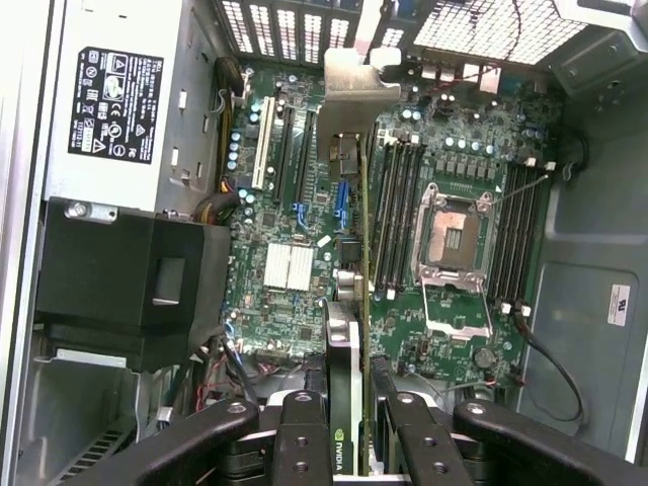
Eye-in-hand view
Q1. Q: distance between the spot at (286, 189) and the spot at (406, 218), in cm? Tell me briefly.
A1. The distance is about 12.1 centimeters.

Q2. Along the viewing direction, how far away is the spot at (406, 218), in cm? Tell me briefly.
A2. It's roughly 39.1 centimeters from the lens.

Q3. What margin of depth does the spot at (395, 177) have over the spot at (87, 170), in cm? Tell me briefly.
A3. About 15.0 centimeters.

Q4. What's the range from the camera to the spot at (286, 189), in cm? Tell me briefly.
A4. The depth is 38.5 centimeters.

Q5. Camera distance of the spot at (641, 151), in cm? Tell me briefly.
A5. The depth is 29.8 centimeters.

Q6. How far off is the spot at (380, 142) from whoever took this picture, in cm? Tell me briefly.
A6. It's roughly 38.7 centimeters from the lens.

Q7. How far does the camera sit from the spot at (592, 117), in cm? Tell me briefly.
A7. 35.3 centimeters or so.

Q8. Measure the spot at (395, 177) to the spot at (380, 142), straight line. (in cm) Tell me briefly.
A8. The distance is about 3.7 centimeters.

